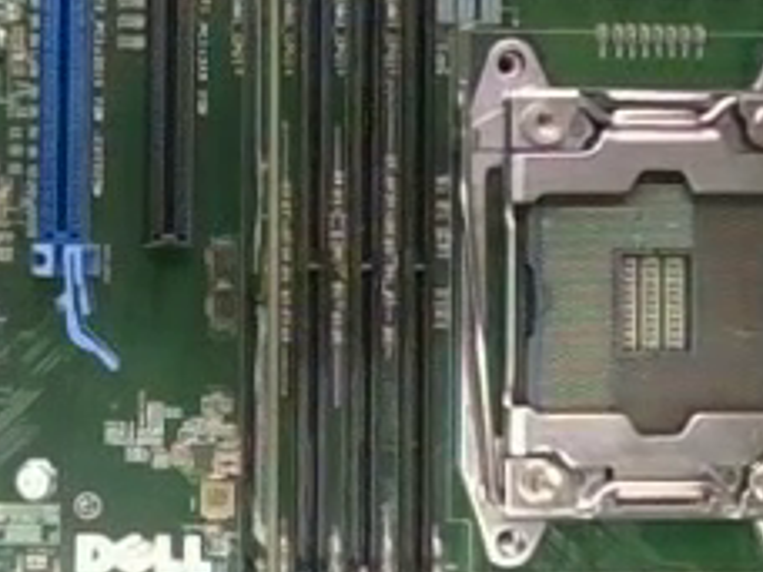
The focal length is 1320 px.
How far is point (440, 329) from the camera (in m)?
0.260
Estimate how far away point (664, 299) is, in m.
0.260
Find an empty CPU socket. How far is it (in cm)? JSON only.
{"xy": [647, 299], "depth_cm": 25.9}
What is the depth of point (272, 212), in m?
0.259
